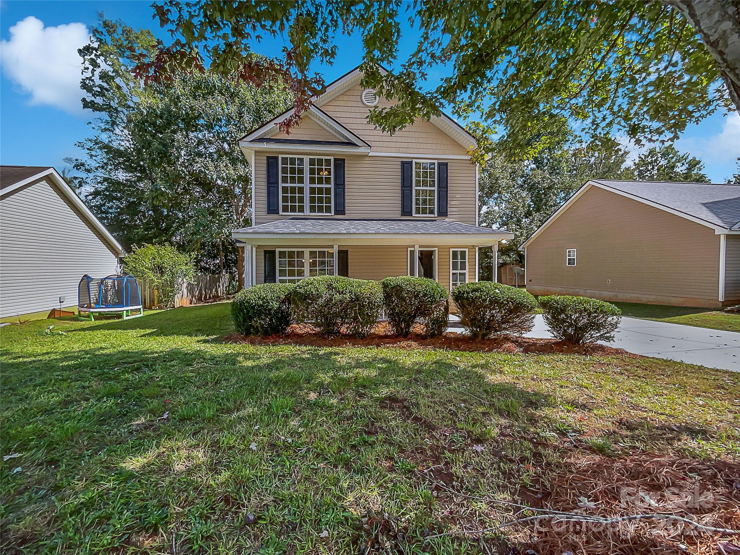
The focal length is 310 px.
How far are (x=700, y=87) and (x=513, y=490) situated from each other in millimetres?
6192

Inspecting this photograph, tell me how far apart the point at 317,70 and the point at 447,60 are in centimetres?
218

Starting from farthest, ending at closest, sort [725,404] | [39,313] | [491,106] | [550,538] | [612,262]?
[612,262] → [39,313] → [491,106] → [725,404] → [550,538]

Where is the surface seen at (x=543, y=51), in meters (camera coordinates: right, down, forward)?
(2.74, -3.57, 4.88)

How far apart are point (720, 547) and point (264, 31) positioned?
5.79 meters

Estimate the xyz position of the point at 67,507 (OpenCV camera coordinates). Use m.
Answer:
(-1.78, 1.35, 1.81)

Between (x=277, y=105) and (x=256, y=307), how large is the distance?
1571 cm

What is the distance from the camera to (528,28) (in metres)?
4.38

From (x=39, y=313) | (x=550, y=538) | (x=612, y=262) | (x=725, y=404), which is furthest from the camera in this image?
(x=612, y=262)

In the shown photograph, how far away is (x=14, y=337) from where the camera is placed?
20.6 feet

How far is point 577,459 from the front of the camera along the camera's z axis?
2.41m

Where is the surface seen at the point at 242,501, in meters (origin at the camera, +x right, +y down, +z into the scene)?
(-0.79, 1.39, 1.92)

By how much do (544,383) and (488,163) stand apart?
64.5 feet

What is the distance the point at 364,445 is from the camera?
8.33ft

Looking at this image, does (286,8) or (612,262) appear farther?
(612,262)

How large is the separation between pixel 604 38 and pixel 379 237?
20.5ft

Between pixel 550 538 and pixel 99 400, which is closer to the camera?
pixel 550 538

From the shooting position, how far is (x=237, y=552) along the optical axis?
5.25 feet

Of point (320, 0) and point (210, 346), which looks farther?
point (210, 346)

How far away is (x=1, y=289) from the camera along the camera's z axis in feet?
27.6

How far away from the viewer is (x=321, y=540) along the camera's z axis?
5.52 ft

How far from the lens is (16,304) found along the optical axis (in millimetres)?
9031

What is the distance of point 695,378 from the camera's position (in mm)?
4598
